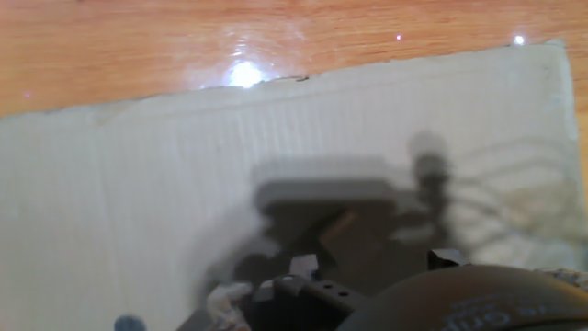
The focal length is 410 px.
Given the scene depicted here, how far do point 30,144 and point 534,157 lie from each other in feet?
1.184

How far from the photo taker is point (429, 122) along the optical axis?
0.307 meters

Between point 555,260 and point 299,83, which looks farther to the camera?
point 555,260

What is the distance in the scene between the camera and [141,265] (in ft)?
0.956

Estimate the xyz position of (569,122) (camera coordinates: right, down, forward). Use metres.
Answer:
(0.206, -0.035, 0.320)

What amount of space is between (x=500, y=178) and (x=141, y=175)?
0.858 ft

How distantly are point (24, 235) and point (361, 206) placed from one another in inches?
9.20

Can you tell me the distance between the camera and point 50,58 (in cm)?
28.1

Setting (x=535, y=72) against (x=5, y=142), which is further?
(x=535, y=72)

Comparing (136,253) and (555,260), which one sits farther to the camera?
(555,260)

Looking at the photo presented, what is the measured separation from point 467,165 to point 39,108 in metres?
0.304

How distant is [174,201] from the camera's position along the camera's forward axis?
0.292m

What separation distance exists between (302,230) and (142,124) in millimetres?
134

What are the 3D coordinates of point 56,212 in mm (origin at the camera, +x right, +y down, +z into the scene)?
(-166, 30, 284)

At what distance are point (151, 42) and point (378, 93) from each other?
163 mm

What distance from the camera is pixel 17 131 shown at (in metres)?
0.280

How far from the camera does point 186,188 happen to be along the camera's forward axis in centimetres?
29.2

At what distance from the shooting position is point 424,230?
310 millimetres

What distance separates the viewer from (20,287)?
284 mm

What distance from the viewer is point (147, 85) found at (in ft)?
0.946

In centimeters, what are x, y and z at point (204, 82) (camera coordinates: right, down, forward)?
(-6.7, -6.0, 29.2)
